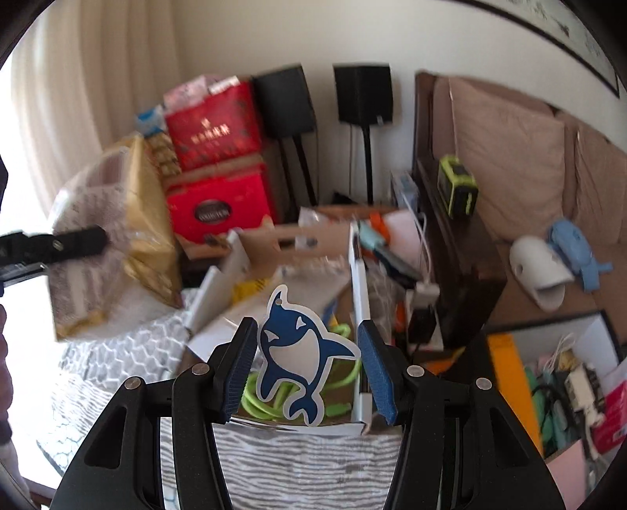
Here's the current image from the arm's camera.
Operator: What's the depth of the spot at (473, 291) in this frame, in centimeters?
Robot: Roughly 32.6 cm.
Operator: Estimate the distance between the camera and the open cardboard box @ (359, 297). Give it in centimeters.
Robot: Roughly 22.9 cm.
Operator: The blue whale card @ (299, 353) and the spot at (463, 377): distance, in centimeters?
Robot: Roughly 17.6 cm.
Operator: Depth-wise, how much farther is the spot at (490, 202) than the spot at (463, 377), in centimeters?
Robot: Roughly 37.0 cm.
Operator: Which object, the blue whale card @ (299, 353) or the spot at (466, 272), has more distance to the camera?
Robot: The spot at (466, 272).
